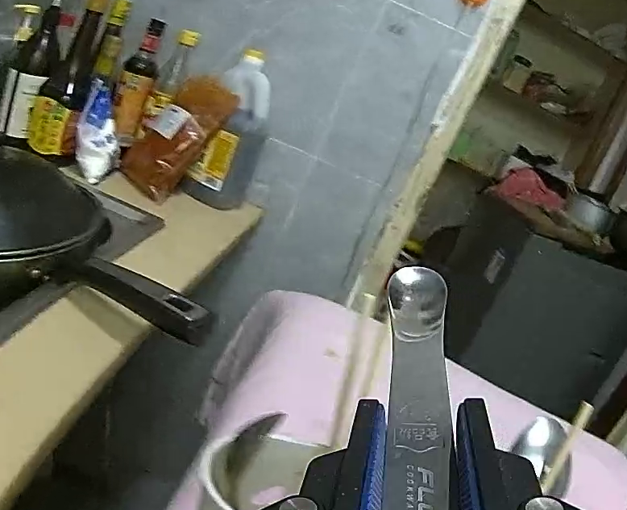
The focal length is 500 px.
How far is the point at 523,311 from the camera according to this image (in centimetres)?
124.5

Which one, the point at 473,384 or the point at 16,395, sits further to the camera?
the point at 473,384

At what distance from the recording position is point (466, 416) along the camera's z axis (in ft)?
0.349

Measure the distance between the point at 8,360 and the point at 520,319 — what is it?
1.230 m

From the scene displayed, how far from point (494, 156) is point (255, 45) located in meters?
1.520

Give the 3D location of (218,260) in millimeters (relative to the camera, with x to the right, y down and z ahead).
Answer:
(-127, 6, 656)

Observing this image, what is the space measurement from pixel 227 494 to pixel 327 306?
41.9 centimetres

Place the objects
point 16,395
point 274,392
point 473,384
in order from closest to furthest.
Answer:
1. point 16,395
2. point 274,392
3. point 473,384

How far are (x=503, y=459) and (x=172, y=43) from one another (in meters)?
0.890

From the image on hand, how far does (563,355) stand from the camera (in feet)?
4.193

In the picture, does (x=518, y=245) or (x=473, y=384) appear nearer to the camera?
(x=473, y=384)

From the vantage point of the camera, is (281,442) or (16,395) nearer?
(281,442)

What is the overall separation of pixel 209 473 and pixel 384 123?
734 millimetres

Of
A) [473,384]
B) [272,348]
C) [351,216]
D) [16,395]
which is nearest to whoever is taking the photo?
[16,395]

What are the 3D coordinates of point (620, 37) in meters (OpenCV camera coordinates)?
(1.306, -1.015, 1.746)

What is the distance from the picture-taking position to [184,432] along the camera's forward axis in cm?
105.6

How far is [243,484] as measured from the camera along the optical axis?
0.633 feet

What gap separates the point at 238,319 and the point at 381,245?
312mm

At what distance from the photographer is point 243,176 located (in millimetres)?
814

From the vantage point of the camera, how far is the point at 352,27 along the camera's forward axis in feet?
2.523

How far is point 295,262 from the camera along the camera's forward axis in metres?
0.911

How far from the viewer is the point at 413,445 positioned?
0.109 metres

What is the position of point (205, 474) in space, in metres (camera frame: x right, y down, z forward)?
(-0.042, 0.077, 0.163)
